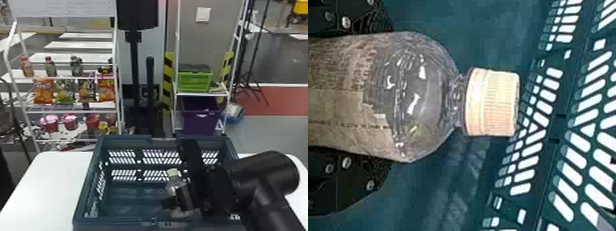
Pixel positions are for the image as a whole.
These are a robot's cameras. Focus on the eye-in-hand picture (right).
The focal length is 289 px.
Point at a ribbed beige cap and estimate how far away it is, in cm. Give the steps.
Pixel: (493, 102)
Endpoints: (489, 134), (494, 71)
Size in the image = √((494 − 489)² + (134 − 71)²) = 63 px
True size ≈ 3.1 cm
Depth = focal length × true size / size in the image = 289 × 3.1 / 63 = 14.2 cm
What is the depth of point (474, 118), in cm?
13.7
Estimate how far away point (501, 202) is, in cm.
31.1
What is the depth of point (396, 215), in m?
0.299
